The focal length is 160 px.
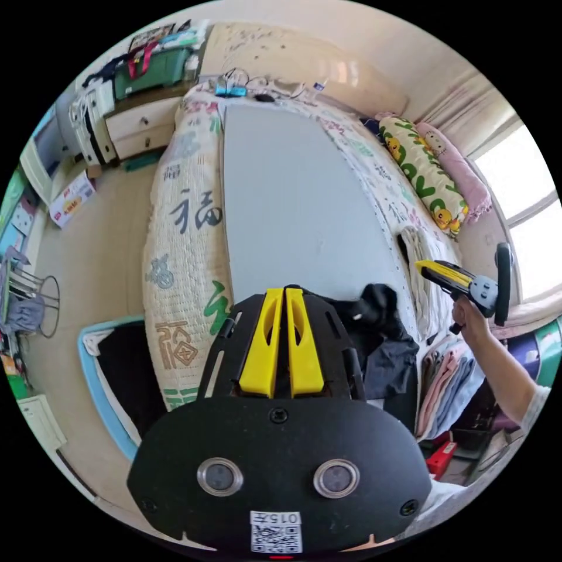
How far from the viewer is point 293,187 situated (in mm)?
344

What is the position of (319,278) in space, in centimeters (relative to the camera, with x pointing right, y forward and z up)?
(6.6, 30.1, 1.6)

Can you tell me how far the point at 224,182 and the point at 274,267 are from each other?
0.703 feet

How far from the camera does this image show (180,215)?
26.2 centimetres

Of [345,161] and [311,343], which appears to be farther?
[345,161]

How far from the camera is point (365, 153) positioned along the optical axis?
581 millimetres

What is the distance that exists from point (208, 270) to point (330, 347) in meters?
0.24

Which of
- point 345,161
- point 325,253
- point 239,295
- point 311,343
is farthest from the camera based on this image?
point 345,161

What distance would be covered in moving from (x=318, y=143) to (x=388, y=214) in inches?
14.22

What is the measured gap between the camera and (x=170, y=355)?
8.22 inches

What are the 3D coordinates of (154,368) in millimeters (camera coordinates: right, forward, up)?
(-218, 204, -137)

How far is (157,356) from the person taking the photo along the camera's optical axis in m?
0.21

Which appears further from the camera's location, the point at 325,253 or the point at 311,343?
the point at 325,253

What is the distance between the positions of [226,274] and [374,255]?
0.35m

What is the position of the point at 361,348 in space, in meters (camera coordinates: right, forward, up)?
(0.151, 0.287, -0.118)

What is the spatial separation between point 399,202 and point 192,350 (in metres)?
0.83

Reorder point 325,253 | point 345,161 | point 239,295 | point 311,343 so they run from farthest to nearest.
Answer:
point 345,161
point 325,253
point 239,295
point 311,343

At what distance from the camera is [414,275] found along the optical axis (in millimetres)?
405

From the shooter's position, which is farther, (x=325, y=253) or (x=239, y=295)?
(x=325, y=253)

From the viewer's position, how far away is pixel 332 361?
0.07 meters

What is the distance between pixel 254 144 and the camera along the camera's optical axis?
35.0 centimetres

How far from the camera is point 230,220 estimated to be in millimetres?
274

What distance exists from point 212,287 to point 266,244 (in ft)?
0.38
